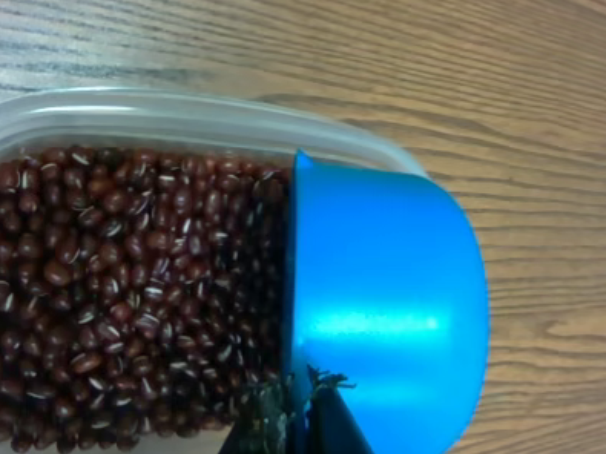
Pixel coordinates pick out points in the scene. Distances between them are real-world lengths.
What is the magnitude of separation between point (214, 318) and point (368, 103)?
0.442 feet

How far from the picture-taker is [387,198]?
0.379 feet

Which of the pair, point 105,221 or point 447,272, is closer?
point 447,272

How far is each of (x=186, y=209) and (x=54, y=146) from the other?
0.135 ft

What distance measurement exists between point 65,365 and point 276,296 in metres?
0.069

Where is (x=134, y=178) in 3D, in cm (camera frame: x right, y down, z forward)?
(-5.0, -1.4, 14.8)

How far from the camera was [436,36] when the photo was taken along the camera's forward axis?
0.258 metres

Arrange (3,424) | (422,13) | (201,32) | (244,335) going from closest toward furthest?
(3,424) → (244,335) → (201,32) → (422,13)

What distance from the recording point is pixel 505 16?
0.280 meters

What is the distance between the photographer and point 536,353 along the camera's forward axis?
1.056 feet

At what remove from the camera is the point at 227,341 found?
16.8 centimetres

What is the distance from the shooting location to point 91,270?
142 mm

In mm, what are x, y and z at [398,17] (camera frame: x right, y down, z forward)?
(48, -104, 246)

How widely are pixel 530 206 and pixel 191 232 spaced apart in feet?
0.754

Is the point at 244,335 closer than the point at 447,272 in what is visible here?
No

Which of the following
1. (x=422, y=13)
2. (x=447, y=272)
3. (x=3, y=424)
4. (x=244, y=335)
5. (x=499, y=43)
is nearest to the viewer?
(x=447, y=272)

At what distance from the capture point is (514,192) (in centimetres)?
29.7

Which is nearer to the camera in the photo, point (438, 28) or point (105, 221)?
point (105, 221)

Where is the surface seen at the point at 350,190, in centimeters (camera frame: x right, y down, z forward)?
(1.1, -0.8, 11.5)

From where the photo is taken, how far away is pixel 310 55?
8.90 inches

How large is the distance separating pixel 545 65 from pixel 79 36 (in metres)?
0.260

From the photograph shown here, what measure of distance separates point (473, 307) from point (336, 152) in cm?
7.1

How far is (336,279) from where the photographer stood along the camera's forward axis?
10.1cm
